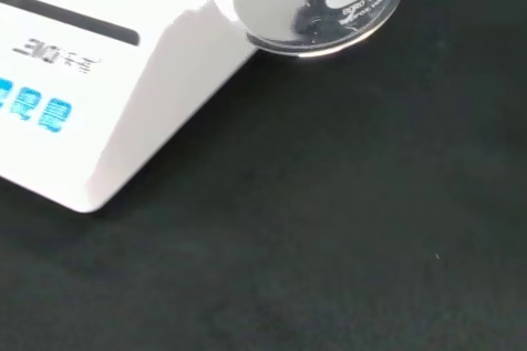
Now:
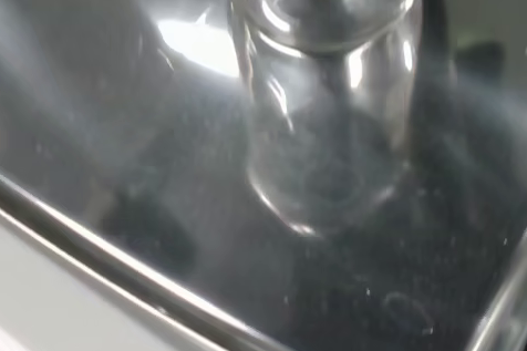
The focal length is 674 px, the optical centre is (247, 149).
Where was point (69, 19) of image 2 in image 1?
out of view
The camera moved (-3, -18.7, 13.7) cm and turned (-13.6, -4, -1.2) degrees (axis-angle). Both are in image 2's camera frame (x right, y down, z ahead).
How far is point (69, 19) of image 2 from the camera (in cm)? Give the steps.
Same point in image 1: out of view, so can't triangulate
Depth by eye ≈ 17.8 cm
